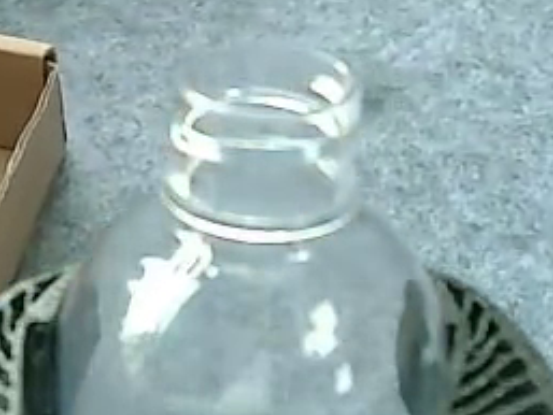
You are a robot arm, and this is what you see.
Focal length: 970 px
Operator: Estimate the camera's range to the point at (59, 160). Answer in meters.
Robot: 0.291 m
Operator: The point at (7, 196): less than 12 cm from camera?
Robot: No
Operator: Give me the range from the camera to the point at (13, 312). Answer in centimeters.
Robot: 11.5 cm
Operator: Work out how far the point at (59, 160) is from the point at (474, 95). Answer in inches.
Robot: 5.5 in
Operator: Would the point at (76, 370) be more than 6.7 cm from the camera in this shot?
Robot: Yes
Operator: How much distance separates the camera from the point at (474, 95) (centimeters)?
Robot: 32.7 cm
